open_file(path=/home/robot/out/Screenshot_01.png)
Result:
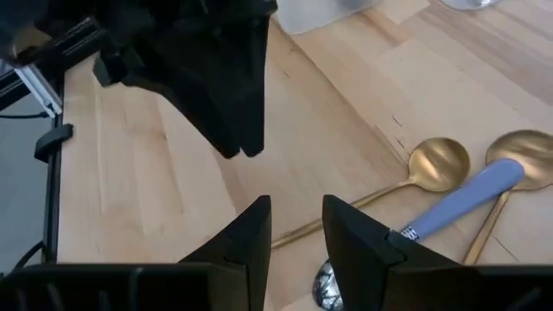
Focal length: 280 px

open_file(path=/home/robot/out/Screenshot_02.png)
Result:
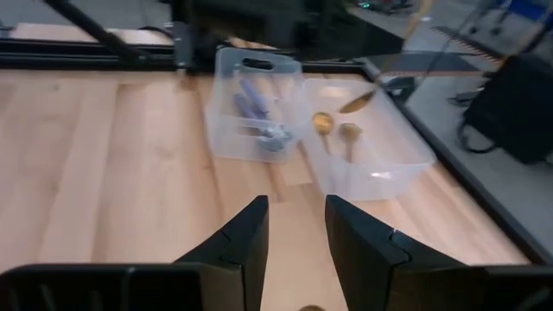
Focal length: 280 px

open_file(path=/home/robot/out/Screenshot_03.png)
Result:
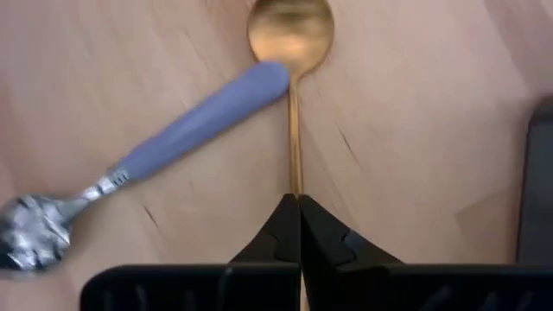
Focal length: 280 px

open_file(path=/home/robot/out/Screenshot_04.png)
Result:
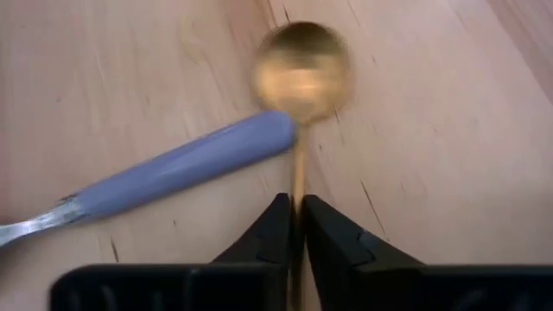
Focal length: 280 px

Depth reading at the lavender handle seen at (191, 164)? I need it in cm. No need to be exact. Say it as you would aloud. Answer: eleven centimetres
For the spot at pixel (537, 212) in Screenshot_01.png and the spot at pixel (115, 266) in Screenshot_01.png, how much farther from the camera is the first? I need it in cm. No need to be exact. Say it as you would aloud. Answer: fifteen centimetres
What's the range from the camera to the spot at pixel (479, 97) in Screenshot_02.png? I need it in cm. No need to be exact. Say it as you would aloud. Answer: two hundred thirteen centimetres
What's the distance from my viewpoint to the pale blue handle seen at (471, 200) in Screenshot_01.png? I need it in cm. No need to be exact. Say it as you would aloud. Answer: nineteen centimetres
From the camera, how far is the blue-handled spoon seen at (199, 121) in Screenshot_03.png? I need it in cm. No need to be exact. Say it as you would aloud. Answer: thirteen centimetres
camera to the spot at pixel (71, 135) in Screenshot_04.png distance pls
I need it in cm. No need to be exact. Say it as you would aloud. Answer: twelve centimetres
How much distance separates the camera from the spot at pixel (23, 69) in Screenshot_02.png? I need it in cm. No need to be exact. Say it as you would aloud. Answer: forty-seven centimetres
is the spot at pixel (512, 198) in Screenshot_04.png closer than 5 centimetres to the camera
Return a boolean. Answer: false
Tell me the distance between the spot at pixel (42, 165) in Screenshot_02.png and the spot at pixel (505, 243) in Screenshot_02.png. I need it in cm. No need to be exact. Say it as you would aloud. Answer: sixty-four centimetres
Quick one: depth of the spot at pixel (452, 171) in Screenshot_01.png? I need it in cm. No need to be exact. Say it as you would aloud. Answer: twenty centimetres
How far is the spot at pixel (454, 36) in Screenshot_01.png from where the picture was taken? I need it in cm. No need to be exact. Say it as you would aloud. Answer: twenty-six centimetres
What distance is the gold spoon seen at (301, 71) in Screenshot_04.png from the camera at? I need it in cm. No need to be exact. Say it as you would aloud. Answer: twelve centimetres
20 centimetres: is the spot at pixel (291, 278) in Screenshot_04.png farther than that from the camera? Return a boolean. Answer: false
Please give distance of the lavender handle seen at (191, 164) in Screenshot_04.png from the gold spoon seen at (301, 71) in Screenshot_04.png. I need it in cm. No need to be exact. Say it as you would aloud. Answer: six centimetres
